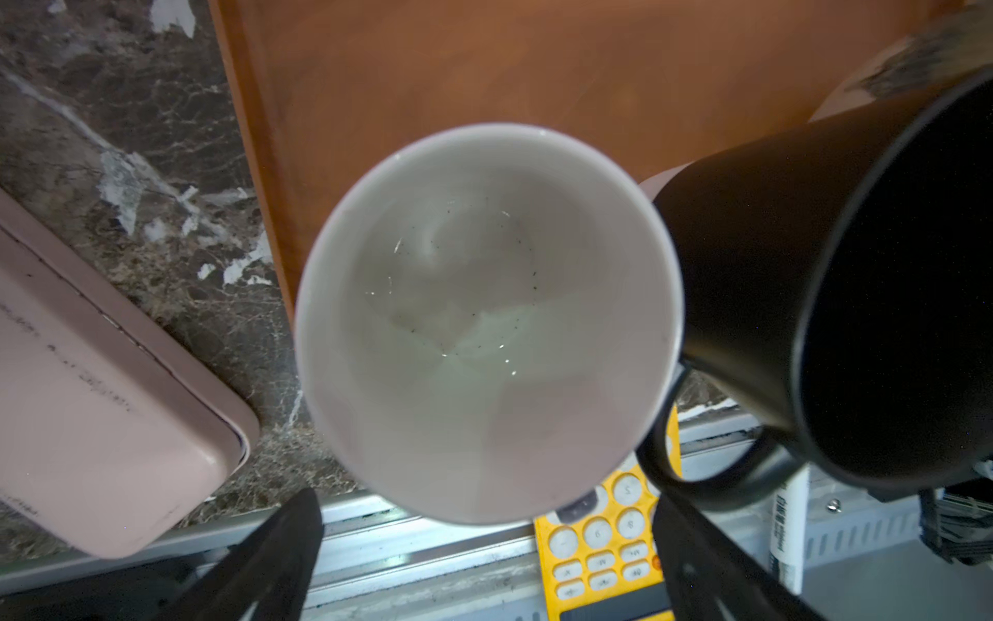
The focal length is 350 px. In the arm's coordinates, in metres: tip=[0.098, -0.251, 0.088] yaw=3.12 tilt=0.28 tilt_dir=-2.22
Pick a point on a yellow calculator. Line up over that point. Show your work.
Yellow calculator: pixel (596, 537)
Where the gripper would land: (480, 511)
Offset right in the image ≈ 0.075 m
Offset up in the image ≈ -0.085 m
Image right, in the arm's axes = (cos(yaw), sin(yaw)) = (cos(3.12), sin(3.12)) = (-1.000, 0.022)
Image up, in the arm's axes = (-sin(yaw), cos(yaw)) = (-0.022, -1.000)
Move = offset right * image right + offset up * image up = 0.075 * (-1.000, 0.022) + (-0.085) * (-0.022, -1.000) = (-0.073, 0.087) m
Goal = tip + move = (0.098, -0.251) + (-0.073, 0.087) = (0.025, -0.164) m
Distance to move = sqrt((-0.073)^2 + 0.087^2) = 0.114 m
Already lined up (within 0.02 m)? 0.114 >= 0.02, so no
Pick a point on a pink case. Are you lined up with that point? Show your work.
Pink case: pixel (97, 376)
Where the gripper would land: (480, 511)
Offset right in the image ≈ -0.126 m
Offset up in the image ≈ 0.022 m
Image right, in the arm's axes = (cos(yaw), sin(yaw)) = (cos(3.12), sin(3.12)) = (-1.000, 0.022)
Image up, in the arm's axes = (-sin(yaw), cos(yaw)) = (-0.022, -1.000)
Move = offset right * image right + offset up * image up = -0.126 * (-1.000, 0.022) + 0.022 * (-0.022, -1.000) = (0.126, -0.025) m
Goal = tip + move = (0.098, -0.251) + (0.126, -0.025) = (0.224, -0.276) m
Distance to move = sqrt(0.126^2 + (-0.025)^2) = 0.128 m
Lined up (within 0.02 m)? 0.128 >= 0.02, so no
